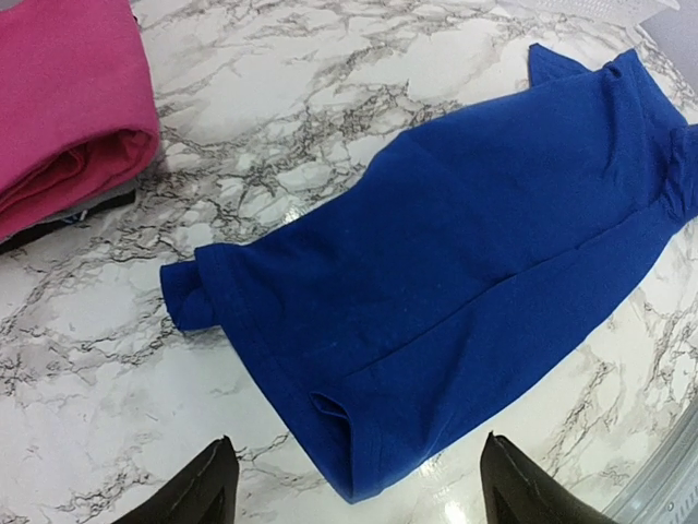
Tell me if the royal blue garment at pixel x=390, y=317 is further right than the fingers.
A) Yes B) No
A
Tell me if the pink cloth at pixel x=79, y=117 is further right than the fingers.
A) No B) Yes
A
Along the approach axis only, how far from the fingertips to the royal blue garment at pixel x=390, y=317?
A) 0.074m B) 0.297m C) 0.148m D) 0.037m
C
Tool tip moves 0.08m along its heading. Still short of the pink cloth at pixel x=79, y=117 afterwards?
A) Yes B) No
A
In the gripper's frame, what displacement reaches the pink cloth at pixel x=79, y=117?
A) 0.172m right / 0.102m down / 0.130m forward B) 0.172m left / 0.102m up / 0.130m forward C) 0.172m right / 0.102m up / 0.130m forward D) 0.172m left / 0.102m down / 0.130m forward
B
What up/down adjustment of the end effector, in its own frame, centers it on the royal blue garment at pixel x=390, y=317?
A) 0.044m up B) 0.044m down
B
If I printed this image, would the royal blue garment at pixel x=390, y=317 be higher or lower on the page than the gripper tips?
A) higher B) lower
A
